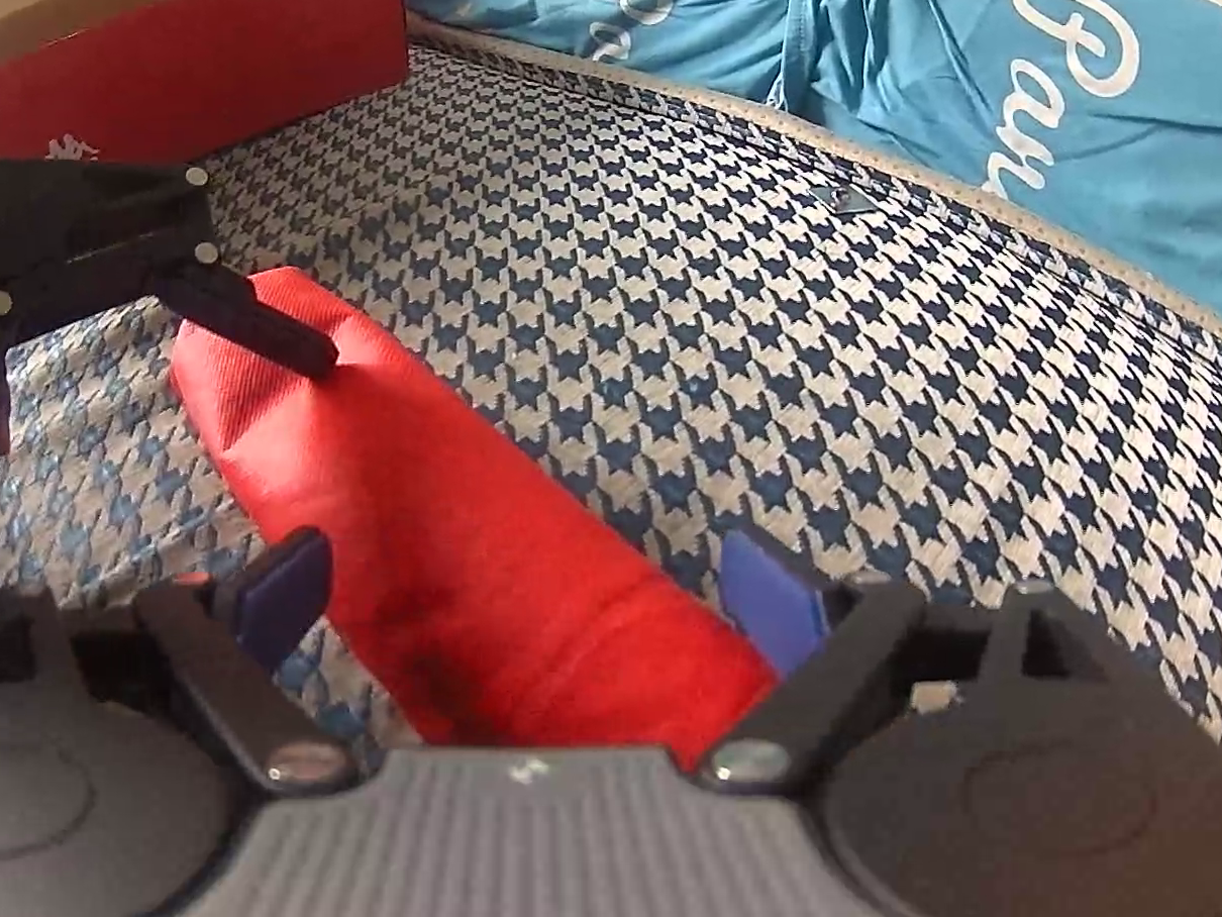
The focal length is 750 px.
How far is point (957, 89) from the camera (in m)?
0.364
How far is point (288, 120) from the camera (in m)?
0.530
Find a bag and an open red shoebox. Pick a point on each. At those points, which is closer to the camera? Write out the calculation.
Bag: pixel (449, 505), depth ≈ 17.7 cm
Open red shoebox: pixel (187, 62), depth ≈ 44.6 cm
Compare the depths: 17.7 < 44.6
Closer to the camera: bag
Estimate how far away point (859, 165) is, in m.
0.396
